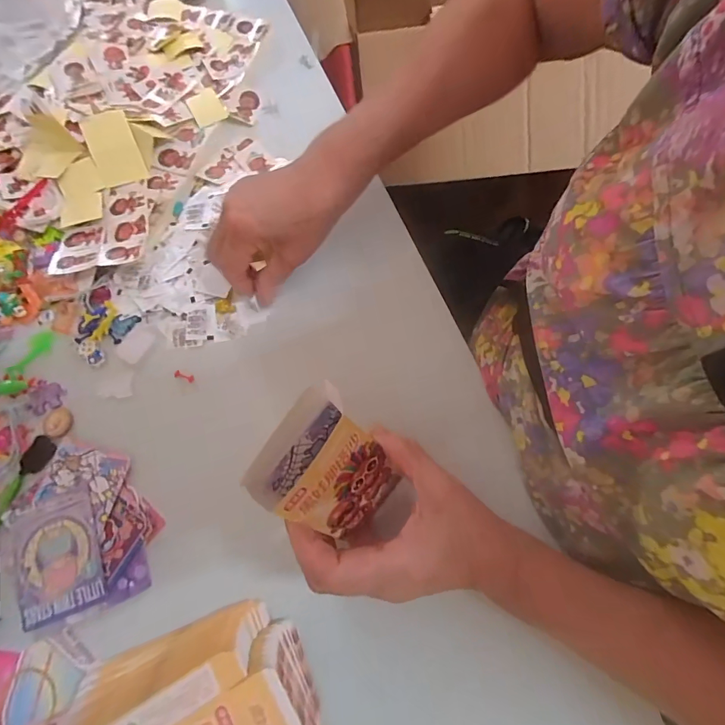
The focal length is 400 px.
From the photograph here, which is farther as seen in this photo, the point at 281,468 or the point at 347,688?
the point at 347,688

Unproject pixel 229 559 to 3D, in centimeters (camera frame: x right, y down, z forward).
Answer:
(-9.8, 14.5, 29.5)

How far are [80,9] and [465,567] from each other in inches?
26.09

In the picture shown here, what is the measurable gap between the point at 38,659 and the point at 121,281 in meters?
0.29

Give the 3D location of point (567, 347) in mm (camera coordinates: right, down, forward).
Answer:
(128, -9, 249)

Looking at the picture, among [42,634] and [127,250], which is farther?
[127,250]

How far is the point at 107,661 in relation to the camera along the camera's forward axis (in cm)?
27.5

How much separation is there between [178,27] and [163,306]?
1.055 feet

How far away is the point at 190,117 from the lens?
395mm

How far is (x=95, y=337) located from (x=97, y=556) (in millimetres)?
175

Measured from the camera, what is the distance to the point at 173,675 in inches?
9.41

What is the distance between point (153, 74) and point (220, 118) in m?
0.09

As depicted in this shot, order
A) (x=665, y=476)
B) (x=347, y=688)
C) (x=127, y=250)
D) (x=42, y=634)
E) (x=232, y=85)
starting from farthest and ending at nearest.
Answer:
(x=347, y=688) → (x=232, y=85) → (x=127, y=250) → (x=42, y=634) → (x=665, y=476)

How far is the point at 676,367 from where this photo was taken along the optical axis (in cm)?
19.2

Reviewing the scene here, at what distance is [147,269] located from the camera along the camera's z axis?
0.35 meters

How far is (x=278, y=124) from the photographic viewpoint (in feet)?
1.31

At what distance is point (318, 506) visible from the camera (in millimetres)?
232

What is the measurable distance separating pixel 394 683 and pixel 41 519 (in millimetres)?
450

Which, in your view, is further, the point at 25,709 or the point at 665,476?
the point at 25,709

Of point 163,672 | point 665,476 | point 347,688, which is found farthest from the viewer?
point 347,688

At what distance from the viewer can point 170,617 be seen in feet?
0.92

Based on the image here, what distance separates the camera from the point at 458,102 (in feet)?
0.98

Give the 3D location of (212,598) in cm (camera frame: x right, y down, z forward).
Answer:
(-10.6, 16.7, 28.3)
